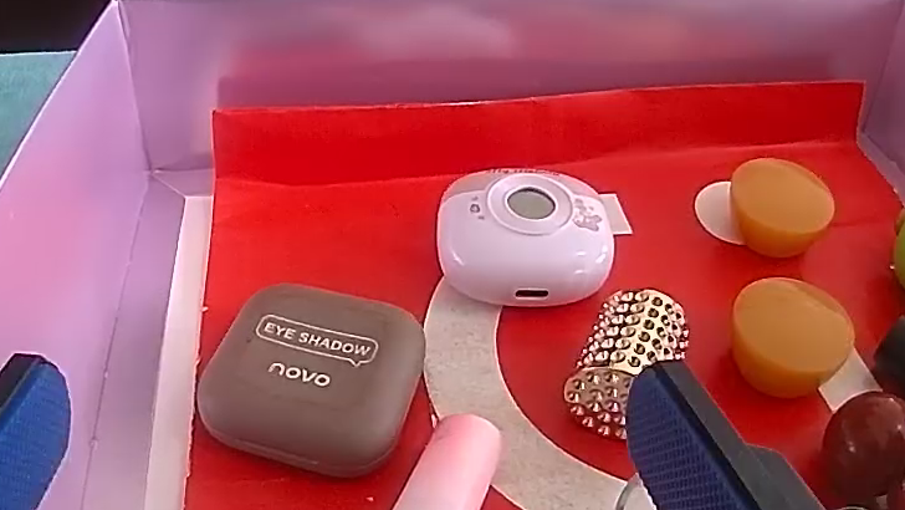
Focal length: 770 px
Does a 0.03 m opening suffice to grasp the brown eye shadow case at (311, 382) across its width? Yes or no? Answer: No
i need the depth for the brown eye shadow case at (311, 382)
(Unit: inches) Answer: 6.7
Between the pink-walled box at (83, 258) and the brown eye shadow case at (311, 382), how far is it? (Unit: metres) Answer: 0.070
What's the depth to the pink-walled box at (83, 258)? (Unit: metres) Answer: 0.193
